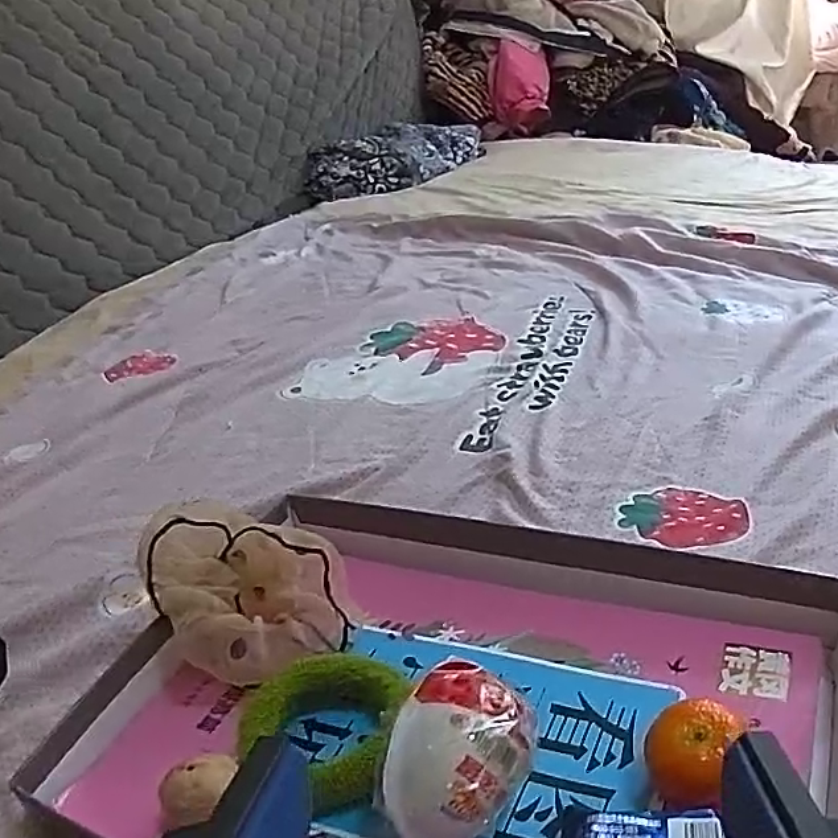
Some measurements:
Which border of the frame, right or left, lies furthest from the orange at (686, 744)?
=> Left
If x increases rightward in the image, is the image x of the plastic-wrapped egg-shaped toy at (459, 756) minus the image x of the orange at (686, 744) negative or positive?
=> Negative
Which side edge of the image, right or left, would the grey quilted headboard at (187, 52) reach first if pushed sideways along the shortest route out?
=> Left
